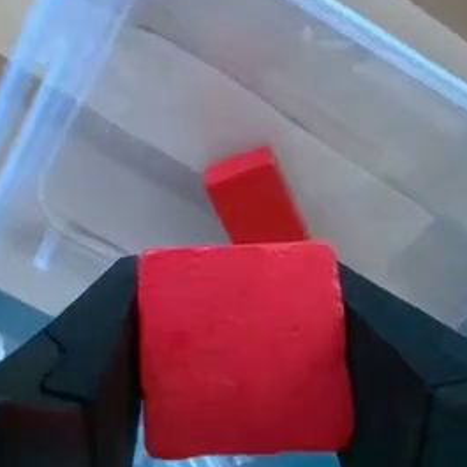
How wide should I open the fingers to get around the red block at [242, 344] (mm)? 30 mm.
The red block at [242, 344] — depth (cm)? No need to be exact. 8 cm.
